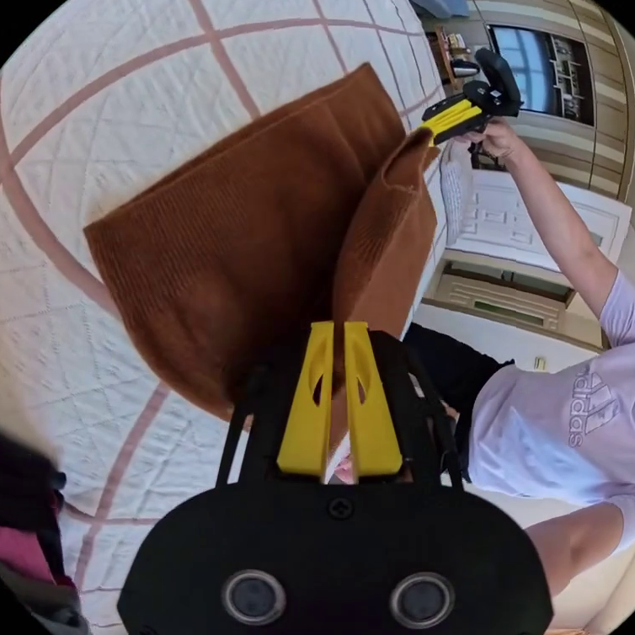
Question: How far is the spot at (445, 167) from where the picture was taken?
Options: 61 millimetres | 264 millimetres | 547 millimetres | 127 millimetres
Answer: 547 millimetres

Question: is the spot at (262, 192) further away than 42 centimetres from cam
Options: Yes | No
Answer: No

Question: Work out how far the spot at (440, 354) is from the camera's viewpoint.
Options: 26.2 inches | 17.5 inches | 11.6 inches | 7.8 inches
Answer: 26.2 inches

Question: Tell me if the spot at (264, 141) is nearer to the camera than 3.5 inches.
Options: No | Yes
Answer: No

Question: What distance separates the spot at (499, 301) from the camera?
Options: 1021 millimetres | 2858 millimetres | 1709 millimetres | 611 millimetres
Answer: 2858 millimetres

